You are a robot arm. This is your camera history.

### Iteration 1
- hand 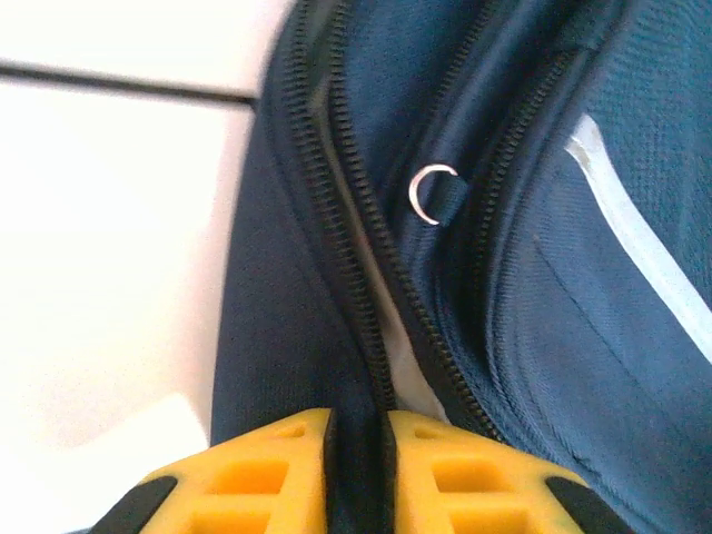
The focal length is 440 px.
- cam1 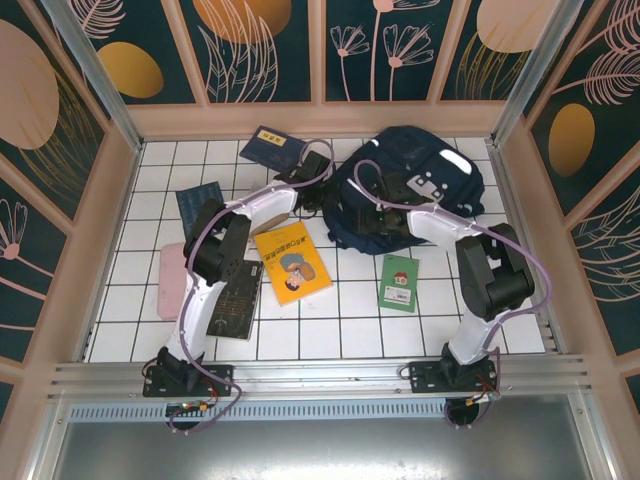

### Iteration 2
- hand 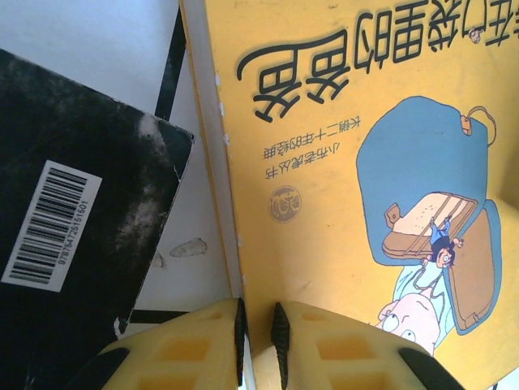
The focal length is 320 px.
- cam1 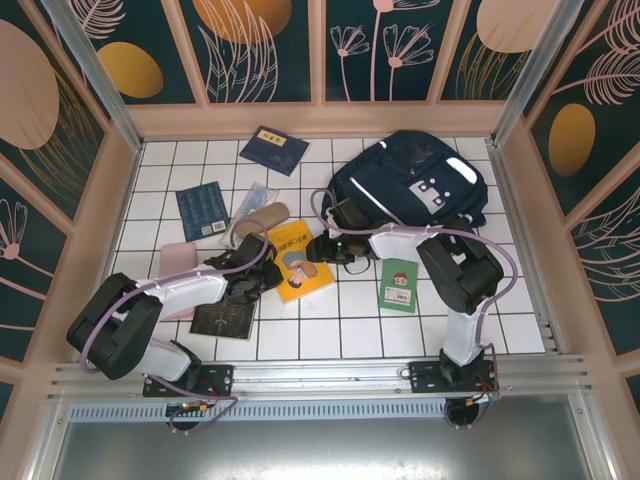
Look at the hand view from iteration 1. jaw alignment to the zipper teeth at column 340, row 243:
0 cm left / 4 cm up
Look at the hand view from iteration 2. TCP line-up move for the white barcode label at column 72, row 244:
4 cm left / 4 cm up
